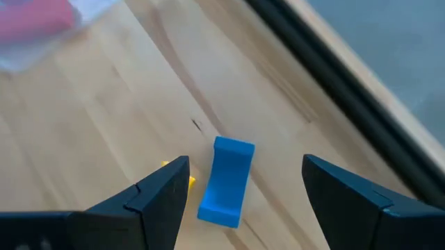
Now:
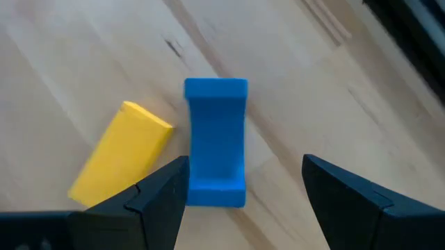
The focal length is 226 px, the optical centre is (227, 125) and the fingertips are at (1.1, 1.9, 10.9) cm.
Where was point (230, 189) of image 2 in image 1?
[229, 213]
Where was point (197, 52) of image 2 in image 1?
[213, 128]
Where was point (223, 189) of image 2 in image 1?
[224, 213]
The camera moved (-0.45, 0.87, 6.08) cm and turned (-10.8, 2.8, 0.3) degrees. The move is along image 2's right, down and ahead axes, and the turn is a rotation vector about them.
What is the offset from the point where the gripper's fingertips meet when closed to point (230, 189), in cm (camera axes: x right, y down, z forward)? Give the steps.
In image 1: (229, 213)
Lens distortion: too large to triangulate
Depth by eye ≈ 11.1 cm
Right of the camera = (x - centre x) × depth / focal length = (230 - 227) × 11.1 / 226 = 0.1 cm
Down from the camera = (y - centre y) × depth / focal length = (189 - 125) × 11.1 / 226 = 3.1 cm
Offset = (right, down, depth) - fingertips = (0.1, 3.1, 11.1) - (1.1, 1.9, 10.9) = (-1.0, 1.2, 0.2) cm
Is that point where the fingertips would close? maybe
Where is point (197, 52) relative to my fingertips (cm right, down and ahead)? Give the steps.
In image 1: (213, 128)
Lens distortion: small
With the camera's turn undone = (213, 128) rotated by (10.8, -2.8, -0.3) degrees = (201, 85)
Shift in y = 85 - 52 = 33 px
Pixels from centre = 85 - 125 = -40 px
Depth = (focal length × move down - pixels from centre × move ahead) / shift = (226 × 0.87 - (-40) × 6.08) / 33 = (196.62 - (-243.2)) / 33 = 439.82 / 33 = 13.3 cm
Right of the camera = (x - centre x) × depth / focal length = (197 - 227) × 13.3 / 226 = -1.8 cm
Down from the camera = (y - centre y) × depth / focal length = (52 - 125) × 13.3 / 226 = -4.3 cm
Offset = (right, down, depth) - fingertips = (-1.8, -4.3, 13.3) - (1.1, 1.9, 10.9) = (-2.9, -6.2, 2.4) cm
Is that point where the fingertips would close? no
